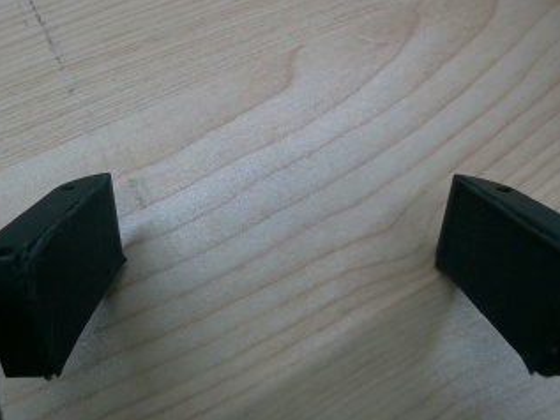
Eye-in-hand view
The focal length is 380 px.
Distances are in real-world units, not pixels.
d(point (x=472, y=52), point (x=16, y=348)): 16 cm
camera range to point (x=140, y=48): 13 cm
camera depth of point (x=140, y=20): 13 cm
